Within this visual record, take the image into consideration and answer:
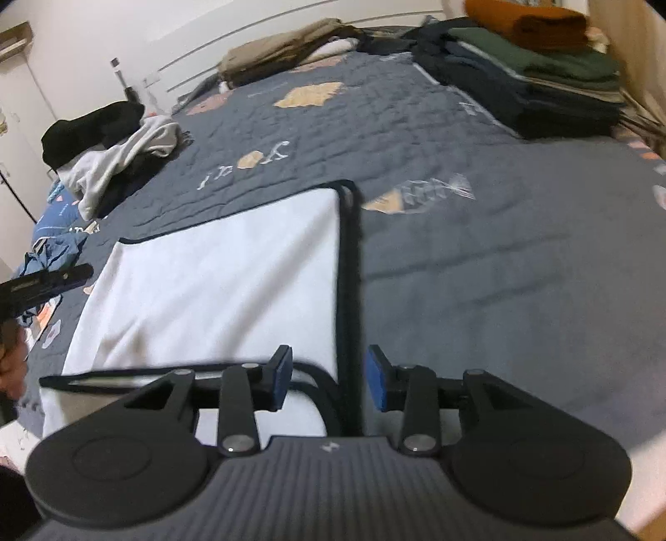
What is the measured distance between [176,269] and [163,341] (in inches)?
4.68

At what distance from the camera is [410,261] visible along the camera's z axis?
0.996 ft

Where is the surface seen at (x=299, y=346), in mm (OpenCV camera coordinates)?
(-27, 59, 271)

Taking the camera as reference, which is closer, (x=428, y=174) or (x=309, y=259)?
(x=309, y=259)

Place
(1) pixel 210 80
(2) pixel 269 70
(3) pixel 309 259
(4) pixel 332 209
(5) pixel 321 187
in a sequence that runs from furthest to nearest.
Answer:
1. (1) pixel 210 80
2. (2) pixel 269 70
3. (5) pixel 321 187
4. (4) pixel 332 209
5. (3) pixel 309 259

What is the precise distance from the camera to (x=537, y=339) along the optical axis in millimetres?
213

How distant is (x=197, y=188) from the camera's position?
58.4cm

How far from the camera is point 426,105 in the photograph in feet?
1.789

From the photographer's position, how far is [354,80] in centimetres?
81.0

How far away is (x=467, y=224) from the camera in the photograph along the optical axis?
0.312 m

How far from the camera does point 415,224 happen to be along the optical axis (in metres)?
0.335

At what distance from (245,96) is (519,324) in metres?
1.245

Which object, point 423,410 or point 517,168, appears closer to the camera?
point 423,410

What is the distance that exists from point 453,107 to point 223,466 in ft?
2.155

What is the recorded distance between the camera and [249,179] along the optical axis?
21.29 inches

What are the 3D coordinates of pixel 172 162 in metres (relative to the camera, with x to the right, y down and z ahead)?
(-0.450, -0.335, 0.767)

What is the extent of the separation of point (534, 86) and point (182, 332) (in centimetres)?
58.4

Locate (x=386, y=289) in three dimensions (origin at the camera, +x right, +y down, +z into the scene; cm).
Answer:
(5.4, 0.9, 29.2)

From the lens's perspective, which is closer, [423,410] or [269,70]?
[423,410]

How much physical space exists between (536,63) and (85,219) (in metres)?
1.136

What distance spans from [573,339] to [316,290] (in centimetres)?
24.7

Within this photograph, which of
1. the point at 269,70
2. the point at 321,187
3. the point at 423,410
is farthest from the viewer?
the point at 269,70

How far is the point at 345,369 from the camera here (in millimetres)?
241
